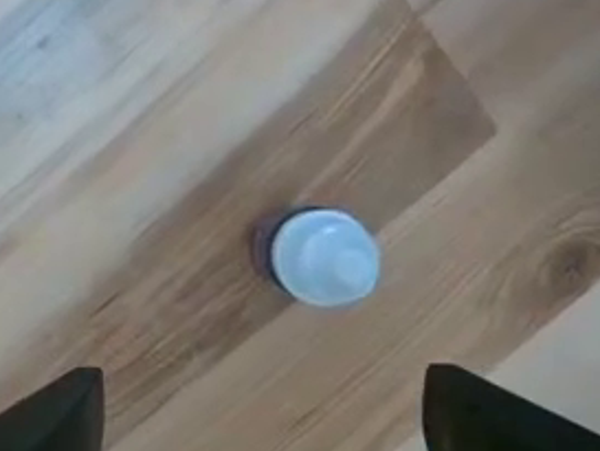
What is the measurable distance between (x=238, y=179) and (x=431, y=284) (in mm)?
52

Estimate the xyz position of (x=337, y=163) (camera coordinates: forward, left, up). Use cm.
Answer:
(16.6, -0.8, 1.4)

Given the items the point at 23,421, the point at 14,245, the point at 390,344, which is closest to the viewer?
the point at 23,421

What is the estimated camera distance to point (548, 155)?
177mm

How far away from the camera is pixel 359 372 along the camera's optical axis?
169 millimetres

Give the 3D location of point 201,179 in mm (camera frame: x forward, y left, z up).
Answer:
(159, 23, 10)

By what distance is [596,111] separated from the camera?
0.588ft

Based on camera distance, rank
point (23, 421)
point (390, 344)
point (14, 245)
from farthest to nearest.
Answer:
point (390, 344) > point (14, 245) > point (23, 421)

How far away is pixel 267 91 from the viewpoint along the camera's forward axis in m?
0.16

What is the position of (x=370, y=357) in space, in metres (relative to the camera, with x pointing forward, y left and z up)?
(0.170, -0.016, -0.031)

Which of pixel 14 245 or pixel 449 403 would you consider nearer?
pixel 449 403

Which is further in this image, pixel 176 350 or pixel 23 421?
pixel 176 350

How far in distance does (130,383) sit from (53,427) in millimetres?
81

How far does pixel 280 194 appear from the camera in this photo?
163 millimetres

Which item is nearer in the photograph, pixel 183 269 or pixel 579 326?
pixel 183 269

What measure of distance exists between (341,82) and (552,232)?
0.204 feet

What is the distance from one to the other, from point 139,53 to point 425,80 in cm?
6.5

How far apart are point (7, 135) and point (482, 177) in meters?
0.11

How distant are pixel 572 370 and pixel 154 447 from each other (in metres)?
0.10

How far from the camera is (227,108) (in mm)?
160

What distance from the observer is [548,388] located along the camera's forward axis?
7.09 inches

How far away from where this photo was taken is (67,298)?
0.503ft

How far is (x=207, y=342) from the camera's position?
6.33 inches
